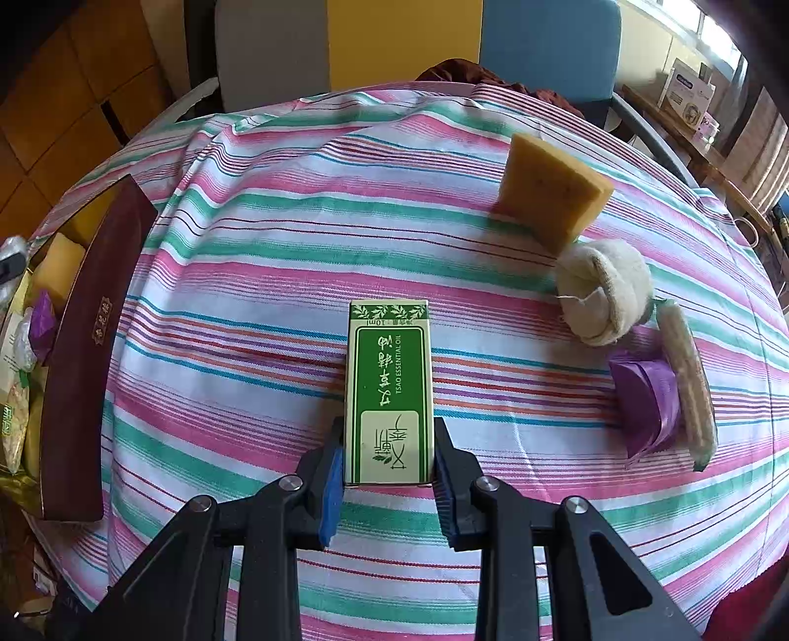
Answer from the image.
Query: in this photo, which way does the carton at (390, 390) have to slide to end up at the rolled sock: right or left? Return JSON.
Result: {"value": "right"}
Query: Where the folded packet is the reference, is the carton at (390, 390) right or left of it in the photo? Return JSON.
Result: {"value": "left"}
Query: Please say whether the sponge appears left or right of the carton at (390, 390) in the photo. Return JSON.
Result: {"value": "right"}
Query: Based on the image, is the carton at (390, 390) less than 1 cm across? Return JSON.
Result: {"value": false}
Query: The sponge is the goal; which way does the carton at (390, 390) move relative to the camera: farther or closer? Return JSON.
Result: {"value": "farther"}
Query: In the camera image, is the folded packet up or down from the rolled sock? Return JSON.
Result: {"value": "down"}
